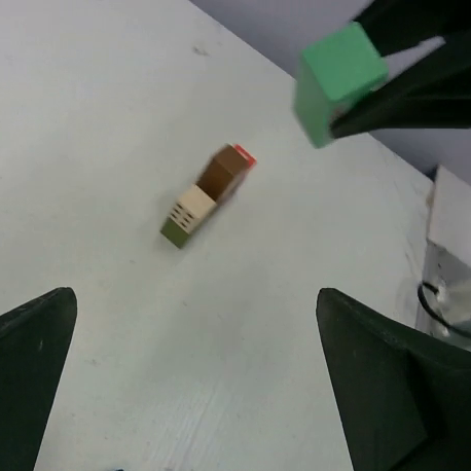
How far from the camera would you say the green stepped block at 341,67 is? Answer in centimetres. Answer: 19.8
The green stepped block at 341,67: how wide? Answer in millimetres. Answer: 37
